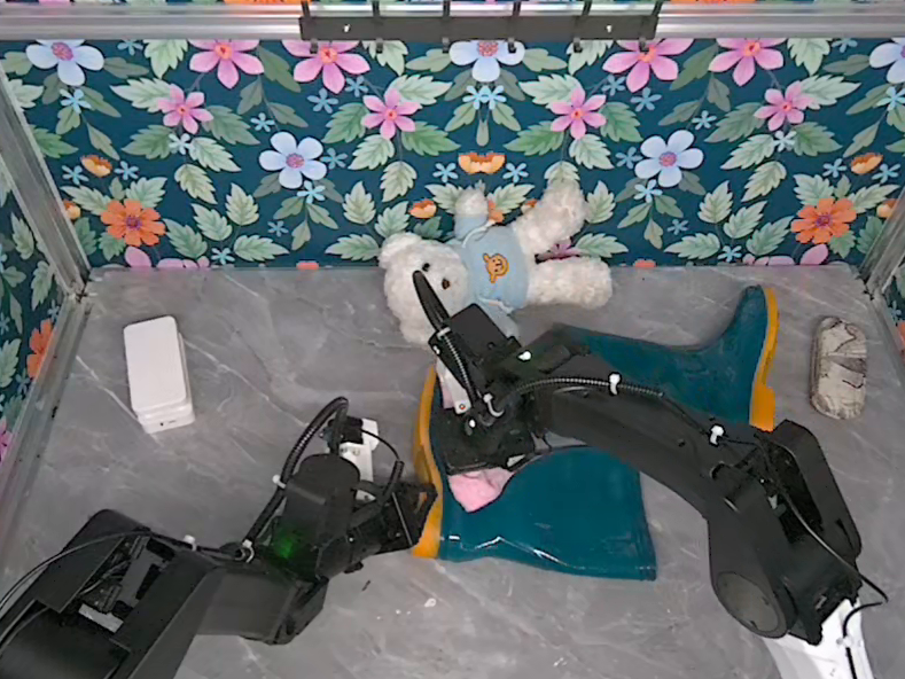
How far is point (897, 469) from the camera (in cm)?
101.7
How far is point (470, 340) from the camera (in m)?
0.787
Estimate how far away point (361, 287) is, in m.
1.202
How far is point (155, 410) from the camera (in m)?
1.040
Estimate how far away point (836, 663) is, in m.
0.599
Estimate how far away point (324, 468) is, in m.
0.775
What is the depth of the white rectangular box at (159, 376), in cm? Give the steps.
Endpoints: (151, 318), (167, 433)
True size ≈ 15.5 cm
Size in the image = √((167 − 151)² + (433 − 318)²) = 116 px
Focal length ≈ 840 px
Distance = focal length × true size / size in the image = 840 × 15.5 / 116 = 112.2 cm
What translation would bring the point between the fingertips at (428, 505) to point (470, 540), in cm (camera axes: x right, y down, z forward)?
4.6, 3.3, -3.0
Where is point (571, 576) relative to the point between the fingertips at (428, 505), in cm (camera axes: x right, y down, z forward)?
16.0, 7.8, -0.6
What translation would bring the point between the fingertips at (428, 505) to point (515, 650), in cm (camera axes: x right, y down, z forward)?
9.2, 14.2, -5.9
